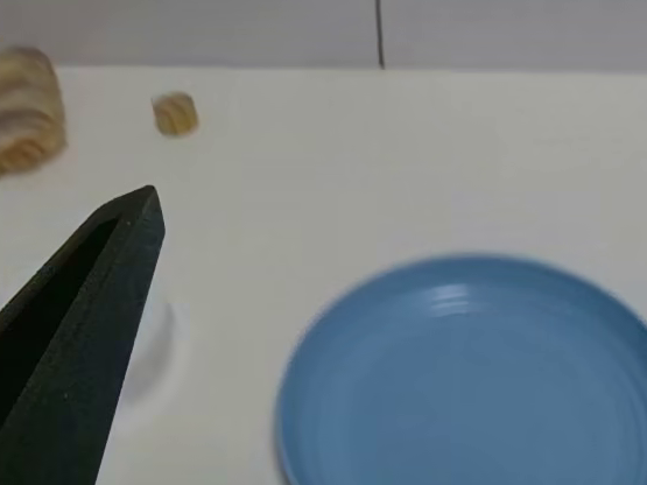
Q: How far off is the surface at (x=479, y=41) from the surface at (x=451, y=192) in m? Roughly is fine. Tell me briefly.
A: Estimated: 0.16m.
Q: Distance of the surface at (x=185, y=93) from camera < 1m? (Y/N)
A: Y
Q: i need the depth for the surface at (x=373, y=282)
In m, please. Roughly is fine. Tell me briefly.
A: Estimated at 0.43m.
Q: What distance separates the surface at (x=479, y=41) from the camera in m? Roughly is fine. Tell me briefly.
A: 0.62m or so.
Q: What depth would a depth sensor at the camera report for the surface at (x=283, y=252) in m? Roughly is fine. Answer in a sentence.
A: It's about 0.50m away.
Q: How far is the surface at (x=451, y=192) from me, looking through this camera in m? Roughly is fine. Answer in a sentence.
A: It's 0.53m away.
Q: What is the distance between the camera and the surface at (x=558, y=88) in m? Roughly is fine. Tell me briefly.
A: 0.62m from the camera.
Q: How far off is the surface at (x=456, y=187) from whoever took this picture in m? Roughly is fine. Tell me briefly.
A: Close to 0.53m.
